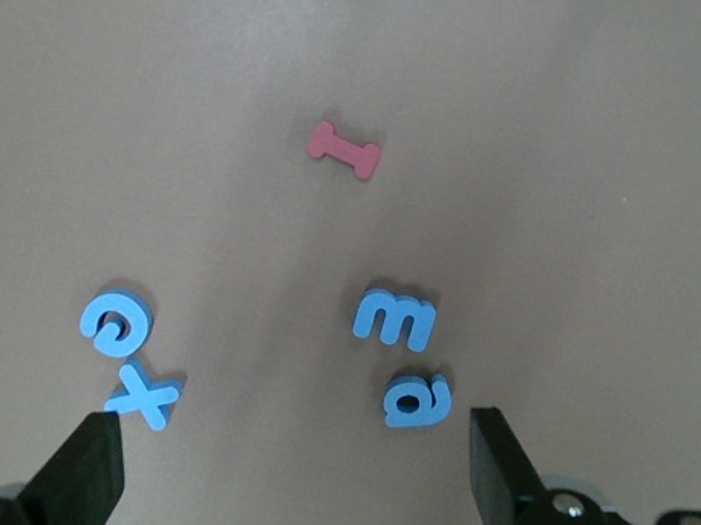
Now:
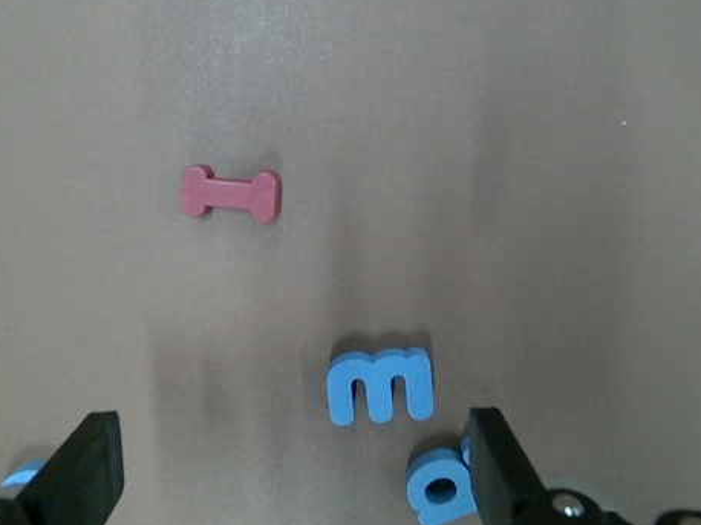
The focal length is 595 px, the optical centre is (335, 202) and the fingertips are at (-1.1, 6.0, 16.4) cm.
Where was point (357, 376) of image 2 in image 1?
[383, 306]
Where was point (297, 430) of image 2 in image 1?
[322, 332]
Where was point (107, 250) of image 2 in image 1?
[237, 158]
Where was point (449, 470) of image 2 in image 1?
[418, 391]
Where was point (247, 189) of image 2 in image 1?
[357, 151]
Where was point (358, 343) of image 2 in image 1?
[389, 285]
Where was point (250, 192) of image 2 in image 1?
[359, 154]
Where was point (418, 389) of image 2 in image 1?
[420, 330]
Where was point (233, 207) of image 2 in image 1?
[343, 160]
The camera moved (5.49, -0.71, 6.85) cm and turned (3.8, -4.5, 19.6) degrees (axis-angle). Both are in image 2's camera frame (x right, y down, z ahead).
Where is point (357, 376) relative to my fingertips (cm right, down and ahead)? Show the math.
Same point in image 1: (383, 306)
Lens distortion: small
Corrected for the turn = (383, 306) rotated by (-3.8, 4.5, -19.6) degrees = (470, 317)
Parallax in x = 470 - 357 = 113 px
Pixels from centre = 470 - 335 = 135 px
Depth = (focal length · move right - pixels from centre · move ahead) / parallax = (595 · 5.49 - 135 · 6.85) / 113 = (3266.55 - 924.75) / 113 = 2341.8 / 113 = 20.7 cm
Right of the camera = (x - centre x) · depth / focal length = (357 - 335) · 20.7 / 595 = 0.8 cm
Down from the camera = (y - centre y) · depth / focal length = (376 - 202) · 20.7 / 595 = 6.1 cm
From the fingertips = (right, down, depth) - fingertips = (0.8, 6.1, 20.7) - (-1.1, 6.0, 16.4) = (1.9, 0.1, 4.3) cm
Would the fingertips close on that exact spot? no
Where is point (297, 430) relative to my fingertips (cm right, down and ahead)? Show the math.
Same point in image 1: (322, 332)
Lens distortion: small
Corrected for the turn = (322, 332) rotated by (-3.8, 4.5, -19.6) degrees = (420, 363)
Parallax in x = 420 - 297 = 123 px
Pixels from centre = 420 - 335 = 85 px
Depth = (focal length · move right - pixels from centre · move ahead) / parallax = (595 · 5.49 - 85 · 6.85) / 123 = (3266.55 - 582.25) / 123 = 2684.3 / 123 = 21.8 cm
Right of the camera = (x - centre x) · depth / focal length = (297 - 335) · 21.8 / 595 = -1.4 cm
Down from the camera = (y - centre y) · depth / focal length = (430 - 202) · 21.8 / 595 = 8.4 cm
From the fingertips = (right, down, depth) - fingertips = (-1.4, 8.4, 21.8) - (-1.1, 6.0, 16.4) = (-0.3, 2.4, 5.4) cm
Would the fingertips close on that exact spot? no
